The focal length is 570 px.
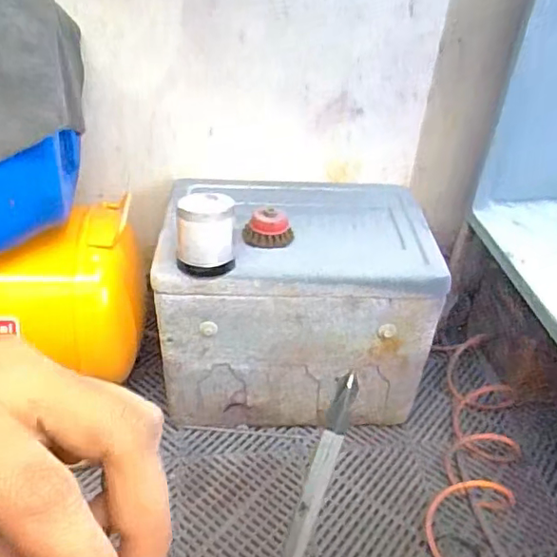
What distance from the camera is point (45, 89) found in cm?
62.5

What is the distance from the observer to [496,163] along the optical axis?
3.316 feet

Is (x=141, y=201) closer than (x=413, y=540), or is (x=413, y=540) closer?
(x=413, y=540)

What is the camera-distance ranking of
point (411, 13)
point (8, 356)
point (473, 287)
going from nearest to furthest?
point (8, 356)
point (411, 13)
point (473, 287)

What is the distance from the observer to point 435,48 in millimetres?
982

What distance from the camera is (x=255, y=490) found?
0.896 m

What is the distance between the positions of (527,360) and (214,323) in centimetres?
56.4

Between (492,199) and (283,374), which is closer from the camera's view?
(283,374)

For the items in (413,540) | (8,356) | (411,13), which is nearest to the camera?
(8,356)

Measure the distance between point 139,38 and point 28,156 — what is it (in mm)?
373

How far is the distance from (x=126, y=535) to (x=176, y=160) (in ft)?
3.016

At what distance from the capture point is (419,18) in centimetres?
95.3

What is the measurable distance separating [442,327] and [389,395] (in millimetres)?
311

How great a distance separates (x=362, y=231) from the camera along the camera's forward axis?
3.046 ft

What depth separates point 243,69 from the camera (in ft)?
3.170

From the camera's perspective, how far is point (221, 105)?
0.994 meters

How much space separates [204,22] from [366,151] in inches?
14.59

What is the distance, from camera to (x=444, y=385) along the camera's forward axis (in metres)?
1.102

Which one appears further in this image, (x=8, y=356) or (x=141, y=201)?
(x=141, y=201)

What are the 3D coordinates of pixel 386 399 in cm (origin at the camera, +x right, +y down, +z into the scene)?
(18.0, 20.2, 95.3)

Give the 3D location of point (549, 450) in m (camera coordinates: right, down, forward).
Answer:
(0.459, 0.290, 0.968)

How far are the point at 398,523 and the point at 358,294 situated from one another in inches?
14.15

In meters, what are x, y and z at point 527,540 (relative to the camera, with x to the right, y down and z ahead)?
(0.373, 0.393, 0.860)
